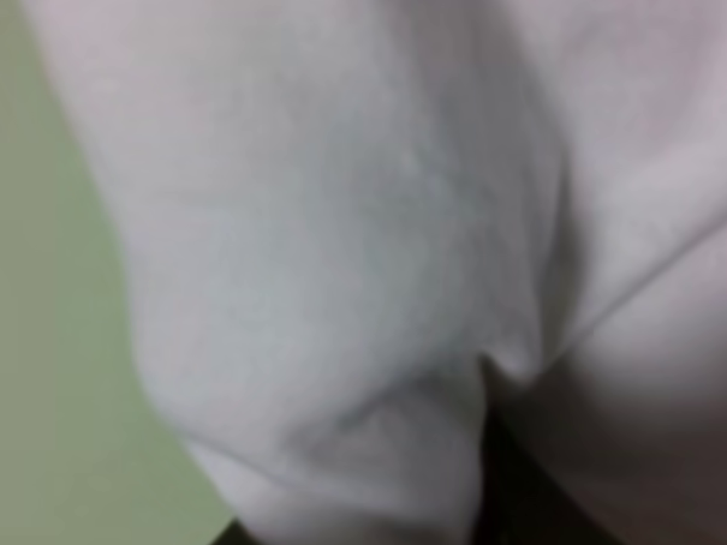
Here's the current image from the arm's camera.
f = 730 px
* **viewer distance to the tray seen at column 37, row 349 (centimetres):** 17.4
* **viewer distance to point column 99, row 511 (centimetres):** 18.2
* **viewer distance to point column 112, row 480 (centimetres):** 17.8
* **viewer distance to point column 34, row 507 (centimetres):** 18.6
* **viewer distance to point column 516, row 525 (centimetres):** 8.5
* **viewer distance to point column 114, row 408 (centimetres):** 17.3
